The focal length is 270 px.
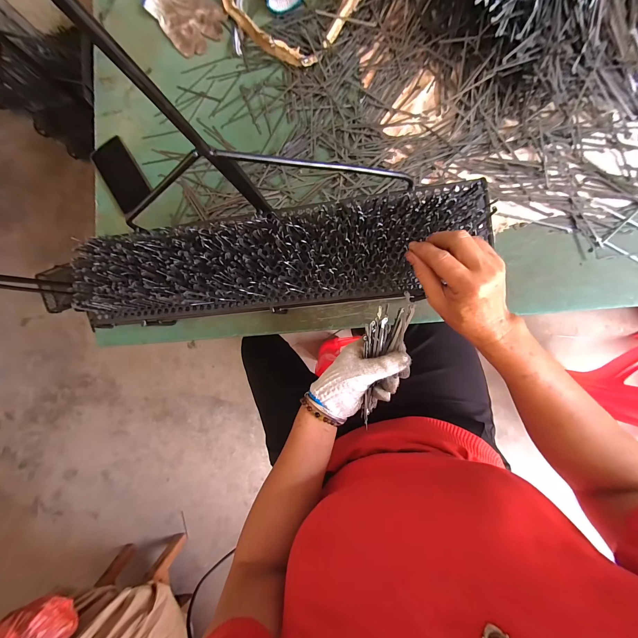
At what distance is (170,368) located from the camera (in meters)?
1.166

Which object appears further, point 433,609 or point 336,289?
point 336,289

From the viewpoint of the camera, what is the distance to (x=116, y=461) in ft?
4.126

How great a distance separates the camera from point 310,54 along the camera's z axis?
0.490 meters

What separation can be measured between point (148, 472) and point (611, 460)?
1514 mm

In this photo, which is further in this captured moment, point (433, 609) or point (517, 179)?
point (517, 179)

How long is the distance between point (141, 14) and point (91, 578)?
1.815 meters

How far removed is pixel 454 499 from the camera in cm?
24.2

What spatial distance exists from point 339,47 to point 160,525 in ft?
5.683

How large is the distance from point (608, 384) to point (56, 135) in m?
2.270

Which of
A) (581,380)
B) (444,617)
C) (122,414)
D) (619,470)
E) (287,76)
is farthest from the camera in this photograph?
(122,414)

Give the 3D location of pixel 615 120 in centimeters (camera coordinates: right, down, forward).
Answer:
(46.4, -31.1, 42.0)

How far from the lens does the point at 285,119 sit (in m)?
0.508

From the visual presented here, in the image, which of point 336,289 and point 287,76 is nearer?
point 336,289

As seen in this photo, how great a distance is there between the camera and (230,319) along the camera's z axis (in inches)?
18.51

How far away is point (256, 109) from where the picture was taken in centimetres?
51.8

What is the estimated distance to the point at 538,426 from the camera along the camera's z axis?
0.974 feet

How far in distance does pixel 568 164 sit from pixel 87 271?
0.756 m

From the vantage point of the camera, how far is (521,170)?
1.412ft

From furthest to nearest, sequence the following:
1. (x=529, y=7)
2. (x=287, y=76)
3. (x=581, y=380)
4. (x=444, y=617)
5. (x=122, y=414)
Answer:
(x=122, y=414) → (x=581, y=380) → (x=287, y=76) → (x=529, y=7) → (x=444, y=617)

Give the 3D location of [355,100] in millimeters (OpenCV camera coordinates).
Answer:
(65, -395, 484)

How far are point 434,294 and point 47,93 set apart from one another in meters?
1.573

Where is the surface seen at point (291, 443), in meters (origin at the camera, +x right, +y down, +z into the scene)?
(-0.035, 0.157, 0.337)
